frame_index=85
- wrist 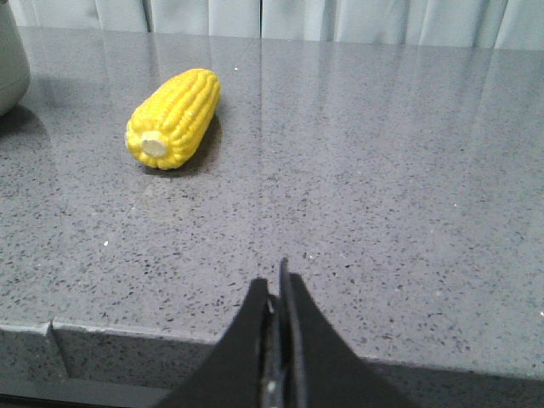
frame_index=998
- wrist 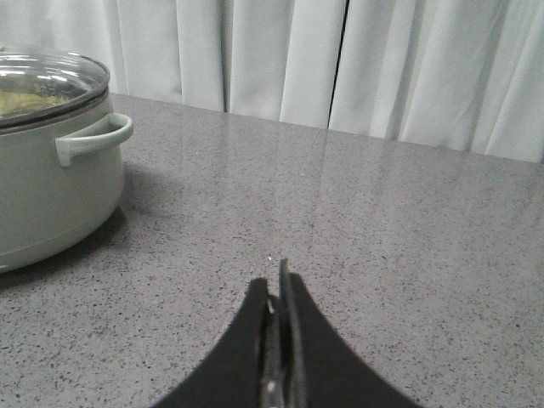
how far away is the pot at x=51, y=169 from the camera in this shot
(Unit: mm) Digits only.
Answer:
335
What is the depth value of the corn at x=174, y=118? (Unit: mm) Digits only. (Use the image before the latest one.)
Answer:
289
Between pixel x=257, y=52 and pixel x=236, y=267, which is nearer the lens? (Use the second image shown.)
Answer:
pixel x=236, y=267
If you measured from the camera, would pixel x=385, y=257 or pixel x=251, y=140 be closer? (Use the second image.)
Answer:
pixel x=385, y=257
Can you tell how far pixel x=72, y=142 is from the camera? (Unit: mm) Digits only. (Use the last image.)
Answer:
332
